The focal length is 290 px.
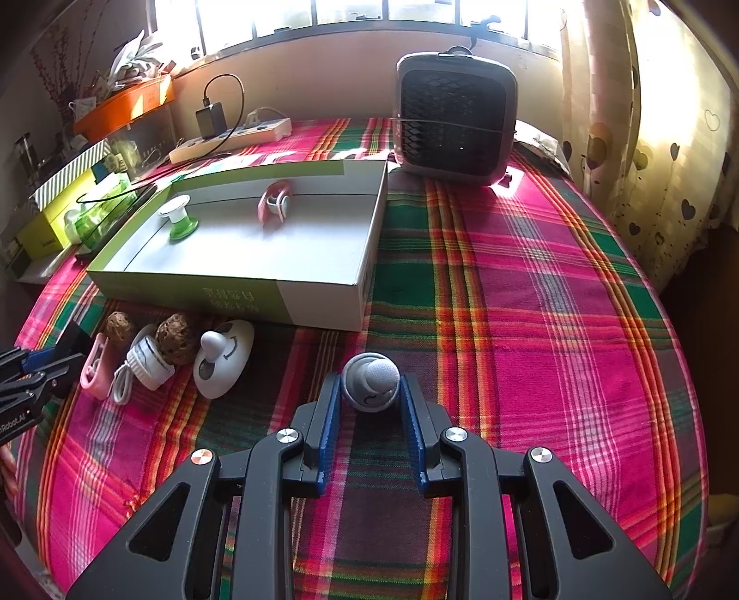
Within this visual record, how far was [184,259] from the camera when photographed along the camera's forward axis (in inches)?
7.77

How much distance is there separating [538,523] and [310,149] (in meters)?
0.421

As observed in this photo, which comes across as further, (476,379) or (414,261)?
(414,261)

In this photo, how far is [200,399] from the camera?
125 mm

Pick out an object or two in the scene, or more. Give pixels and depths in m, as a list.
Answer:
- grey desk fan (454, 124): 0.200 m
- pink clip (274, 201): 0.217 m
- white egg-shaped gadget (223, 357): 0.117 m

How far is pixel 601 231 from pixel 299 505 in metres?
0.335

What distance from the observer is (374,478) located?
0.102m

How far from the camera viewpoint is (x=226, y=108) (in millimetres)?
467

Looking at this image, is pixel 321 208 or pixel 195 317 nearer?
pixel 195 317

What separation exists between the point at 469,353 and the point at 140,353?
0.174 meters

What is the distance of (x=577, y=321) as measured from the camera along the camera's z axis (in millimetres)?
144

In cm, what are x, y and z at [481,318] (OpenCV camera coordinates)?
(6.3, 0.5, 15.0)

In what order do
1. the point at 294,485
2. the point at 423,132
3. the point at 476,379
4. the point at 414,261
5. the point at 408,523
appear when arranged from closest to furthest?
the point at 294,485
the point at 408,523
the point at 476,379
the point at 414,261
the point at 423,132

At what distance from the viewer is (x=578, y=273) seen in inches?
6.75

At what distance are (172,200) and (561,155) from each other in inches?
19.30

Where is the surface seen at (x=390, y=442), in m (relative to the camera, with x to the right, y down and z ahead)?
(0.010, 0.057, 0.112)

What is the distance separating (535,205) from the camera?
0.235 m

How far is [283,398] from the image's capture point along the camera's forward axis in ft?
0.414
